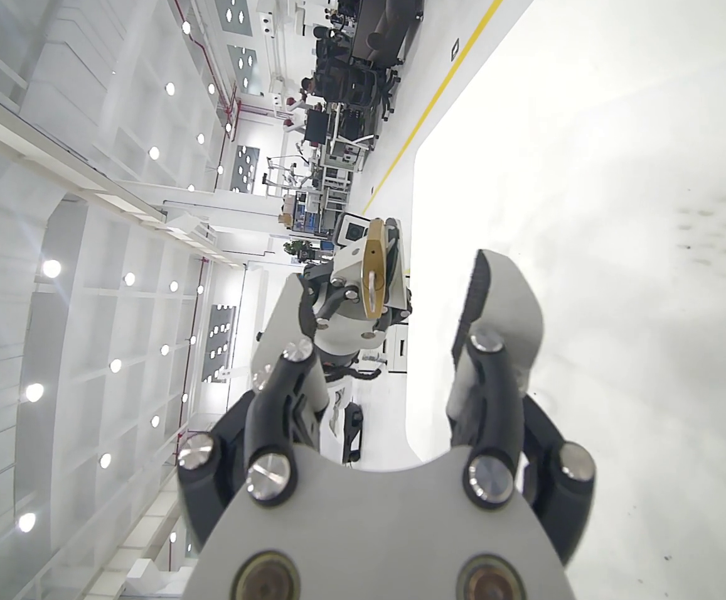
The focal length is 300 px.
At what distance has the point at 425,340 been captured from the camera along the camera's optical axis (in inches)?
20.88

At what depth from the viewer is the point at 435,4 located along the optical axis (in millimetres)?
2375

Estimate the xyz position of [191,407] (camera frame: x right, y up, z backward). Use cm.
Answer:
(-329.4, -206.0, -588.3)

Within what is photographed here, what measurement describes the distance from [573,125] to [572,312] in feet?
0.512

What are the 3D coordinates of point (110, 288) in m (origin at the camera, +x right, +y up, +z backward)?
(-3.280, 0.140, -3.780)

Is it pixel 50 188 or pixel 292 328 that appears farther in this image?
pixel 50 188

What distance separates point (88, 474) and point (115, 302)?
216.8 cm

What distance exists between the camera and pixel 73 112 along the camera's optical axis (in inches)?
105.14

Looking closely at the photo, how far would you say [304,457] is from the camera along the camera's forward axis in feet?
0.216

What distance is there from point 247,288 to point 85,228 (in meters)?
3.184

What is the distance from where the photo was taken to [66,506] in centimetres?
328.0

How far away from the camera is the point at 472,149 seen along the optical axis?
0.393 meters

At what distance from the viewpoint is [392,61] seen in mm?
3299

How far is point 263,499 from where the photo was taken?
0.056 m

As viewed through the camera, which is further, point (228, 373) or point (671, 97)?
point (228, 373)

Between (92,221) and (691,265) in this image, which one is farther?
(92,221)

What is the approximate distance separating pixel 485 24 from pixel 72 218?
4254 millimetres

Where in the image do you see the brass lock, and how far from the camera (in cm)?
(375,269), 16.7 cm
